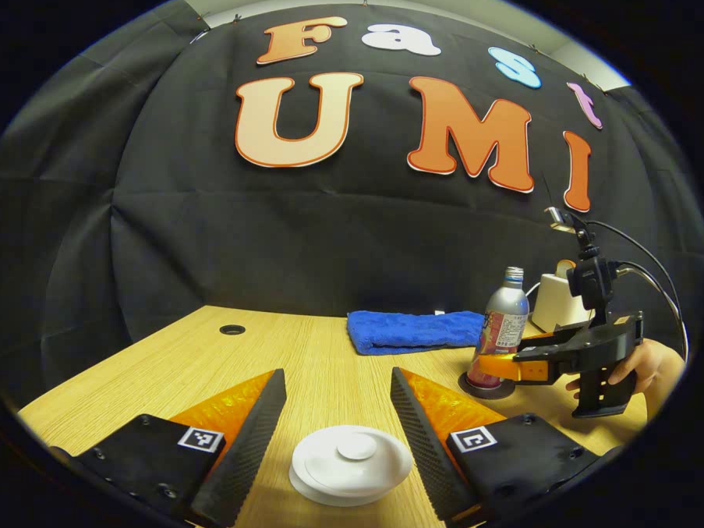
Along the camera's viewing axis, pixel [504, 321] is 270 mm out.
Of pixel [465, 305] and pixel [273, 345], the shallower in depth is pixel [273, 345].
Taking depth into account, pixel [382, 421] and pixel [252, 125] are 716 mm apart.
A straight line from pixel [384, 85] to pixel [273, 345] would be 722 mm long.
